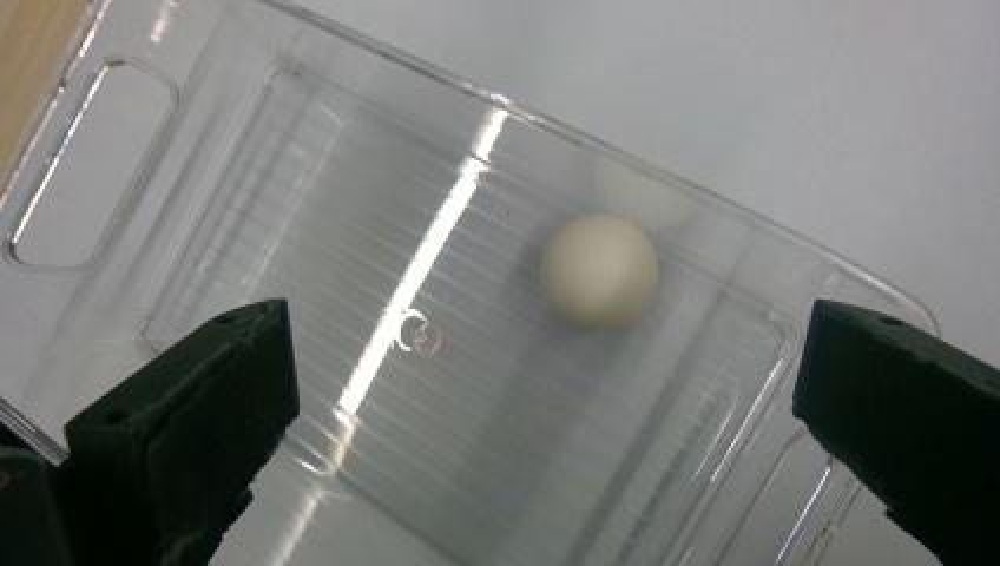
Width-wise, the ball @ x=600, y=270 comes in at 4 cm.
